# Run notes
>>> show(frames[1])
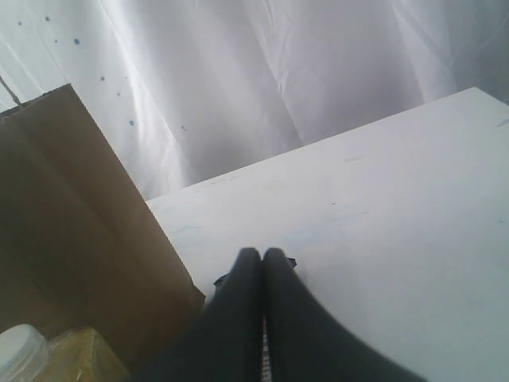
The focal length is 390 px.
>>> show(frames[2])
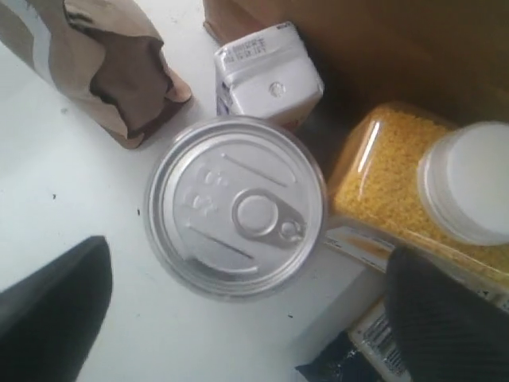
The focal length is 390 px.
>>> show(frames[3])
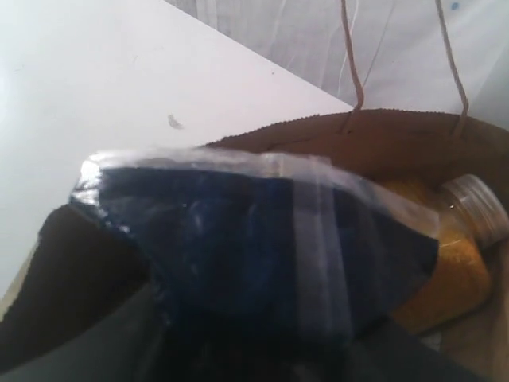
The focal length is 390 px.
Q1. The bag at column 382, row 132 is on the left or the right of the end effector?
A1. Right

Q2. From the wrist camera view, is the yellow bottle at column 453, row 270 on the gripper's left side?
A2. No

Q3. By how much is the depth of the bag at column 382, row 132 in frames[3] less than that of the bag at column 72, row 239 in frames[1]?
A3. 77 millimeters

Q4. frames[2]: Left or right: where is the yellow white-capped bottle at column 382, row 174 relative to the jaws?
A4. Right

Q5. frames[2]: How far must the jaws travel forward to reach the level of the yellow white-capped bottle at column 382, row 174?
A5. 44 millimeters

